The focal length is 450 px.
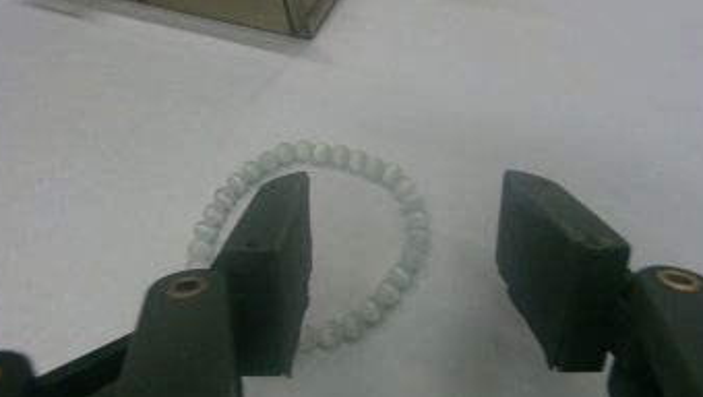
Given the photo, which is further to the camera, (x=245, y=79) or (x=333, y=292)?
(x=245, y=79)

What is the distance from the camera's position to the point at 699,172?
125mm

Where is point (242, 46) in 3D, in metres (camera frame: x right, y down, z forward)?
(-0.041, -0.058, 0.174)

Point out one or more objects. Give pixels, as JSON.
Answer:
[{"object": "pale bead bracelet", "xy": [391, 211]}]

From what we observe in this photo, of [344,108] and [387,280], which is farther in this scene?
[344,108]

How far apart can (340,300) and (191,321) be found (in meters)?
0.056

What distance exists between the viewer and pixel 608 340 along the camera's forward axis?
0.237ft

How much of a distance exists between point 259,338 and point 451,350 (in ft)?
0.169

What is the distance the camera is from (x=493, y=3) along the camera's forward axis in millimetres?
174

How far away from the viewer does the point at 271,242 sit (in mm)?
76

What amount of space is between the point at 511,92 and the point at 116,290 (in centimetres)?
13.4

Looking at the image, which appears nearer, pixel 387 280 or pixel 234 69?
pixel 387 280

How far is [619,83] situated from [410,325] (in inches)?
4.23

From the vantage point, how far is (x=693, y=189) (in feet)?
0.400

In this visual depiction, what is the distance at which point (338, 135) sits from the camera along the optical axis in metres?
0.145

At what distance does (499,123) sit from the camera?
0.464 ft

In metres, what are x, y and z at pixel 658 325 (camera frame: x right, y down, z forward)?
(0.042, 0.018, 0.059)

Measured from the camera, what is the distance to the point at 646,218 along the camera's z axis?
0.390 feet
